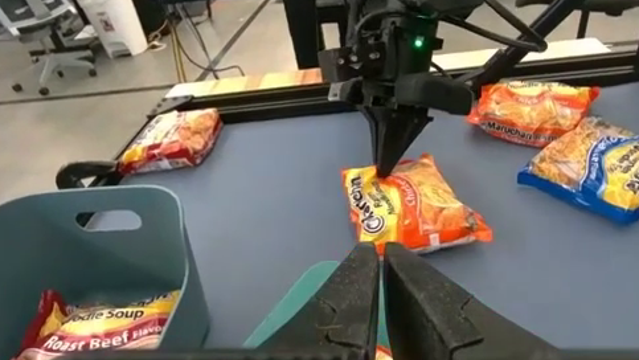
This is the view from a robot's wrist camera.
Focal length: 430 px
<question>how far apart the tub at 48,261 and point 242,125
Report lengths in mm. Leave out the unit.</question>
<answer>340</answer>
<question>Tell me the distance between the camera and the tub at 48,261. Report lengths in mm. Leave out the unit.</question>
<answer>377</answer>
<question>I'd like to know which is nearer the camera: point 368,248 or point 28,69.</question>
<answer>point 368,248</answer>
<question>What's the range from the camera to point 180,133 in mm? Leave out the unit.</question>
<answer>598</answer>
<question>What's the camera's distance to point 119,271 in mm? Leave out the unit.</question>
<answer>394</answer>
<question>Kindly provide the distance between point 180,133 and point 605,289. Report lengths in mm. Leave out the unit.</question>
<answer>520</answer>
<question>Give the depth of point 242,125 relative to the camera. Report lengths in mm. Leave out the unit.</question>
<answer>658</answer>
